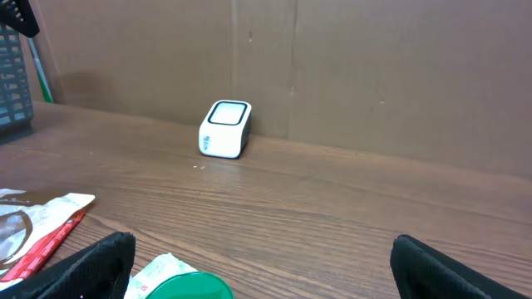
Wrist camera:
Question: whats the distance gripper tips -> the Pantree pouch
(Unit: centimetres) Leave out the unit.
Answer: 39.3

